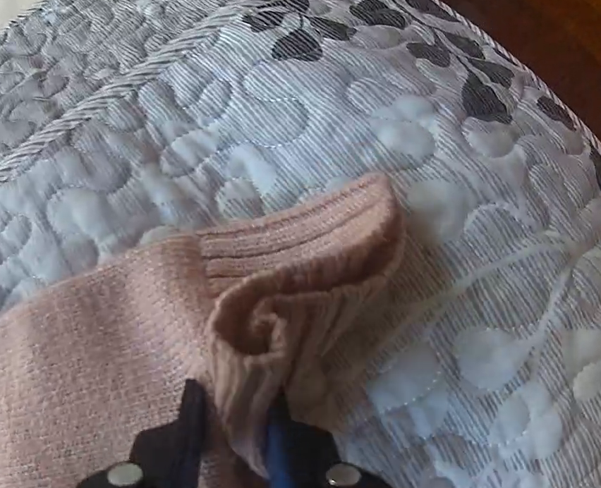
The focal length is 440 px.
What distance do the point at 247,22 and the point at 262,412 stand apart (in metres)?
0.149

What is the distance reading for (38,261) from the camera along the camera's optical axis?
13.5 centimetres

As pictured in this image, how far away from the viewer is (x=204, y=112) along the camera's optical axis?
0.151m

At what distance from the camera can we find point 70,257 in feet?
0.440

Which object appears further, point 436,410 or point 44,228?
point 44,228

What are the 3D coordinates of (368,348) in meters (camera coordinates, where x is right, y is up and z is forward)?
(0.020, -0.029, 0.118)

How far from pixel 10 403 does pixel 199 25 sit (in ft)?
0.549

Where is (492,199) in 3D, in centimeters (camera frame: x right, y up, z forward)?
(6.1, 1.5, 12.7)

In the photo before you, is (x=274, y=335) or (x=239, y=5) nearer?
(x=274, y=335)

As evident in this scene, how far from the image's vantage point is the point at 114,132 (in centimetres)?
15.3

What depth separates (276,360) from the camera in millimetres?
103

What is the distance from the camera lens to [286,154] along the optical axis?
14.0 cm

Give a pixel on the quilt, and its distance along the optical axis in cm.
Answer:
(478, 286), 11.9 cm

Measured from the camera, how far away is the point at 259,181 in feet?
0.452

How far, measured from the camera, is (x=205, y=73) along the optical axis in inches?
6.21

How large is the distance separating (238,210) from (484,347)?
85 millimetres

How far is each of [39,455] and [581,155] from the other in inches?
8.23

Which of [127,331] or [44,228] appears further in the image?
[44,228]
